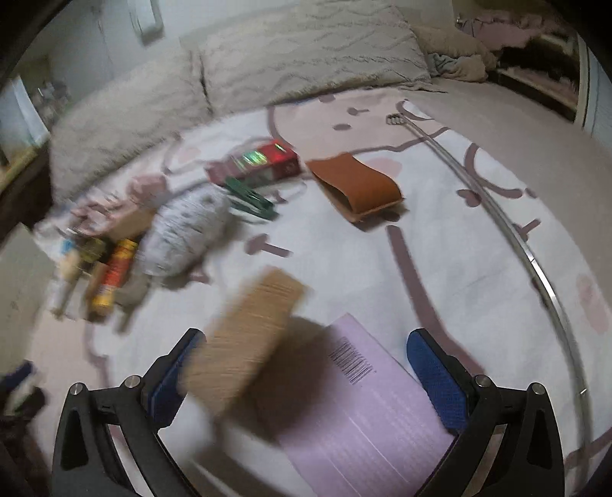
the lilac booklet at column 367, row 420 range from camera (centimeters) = 9
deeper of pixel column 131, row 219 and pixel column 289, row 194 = pixel column 289, row 194
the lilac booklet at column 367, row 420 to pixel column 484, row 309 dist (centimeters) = 9
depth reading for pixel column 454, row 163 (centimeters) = 19
